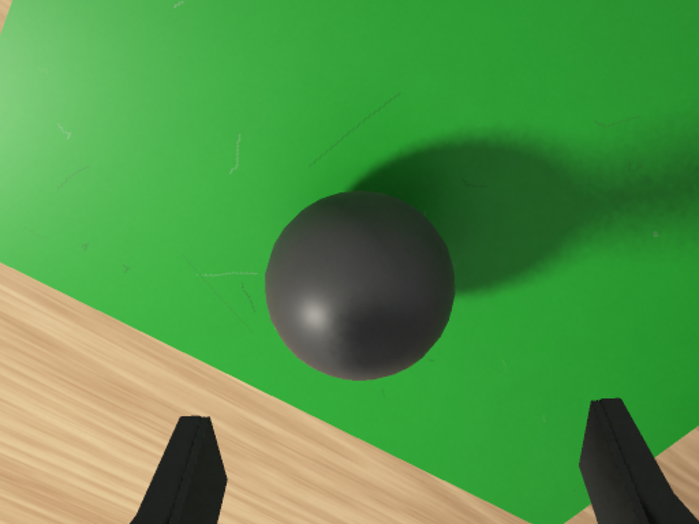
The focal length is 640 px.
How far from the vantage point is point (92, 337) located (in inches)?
9.50

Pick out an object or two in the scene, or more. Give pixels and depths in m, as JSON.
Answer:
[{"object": "ball", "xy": [359, 285], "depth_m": 0.161}]

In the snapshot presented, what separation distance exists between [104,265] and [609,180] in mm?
168

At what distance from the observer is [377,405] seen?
0.822 ft

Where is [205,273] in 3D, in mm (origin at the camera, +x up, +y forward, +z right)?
(-4, 223, -49)

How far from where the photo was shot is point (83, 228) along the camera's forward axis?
0.709 ft

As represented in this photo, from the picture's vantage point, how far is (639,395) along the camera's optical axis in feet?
0.788

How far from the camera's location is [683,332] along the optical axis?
0.734 ft

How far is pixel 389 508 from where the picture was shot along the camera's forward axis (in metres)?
0.284

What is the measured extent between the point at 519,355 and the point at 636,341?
4.3 cm

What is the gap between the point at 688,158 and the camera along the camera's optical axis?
0.624 feet

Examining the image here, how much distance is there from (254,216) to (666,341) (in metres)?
0.154

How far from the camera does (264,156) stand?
0.652 ft

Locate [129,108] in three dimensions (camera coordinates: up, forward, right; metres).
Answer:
(0.045, 0.194, -0.064)

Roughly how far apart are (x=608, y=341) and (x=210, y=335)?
14.5 cm
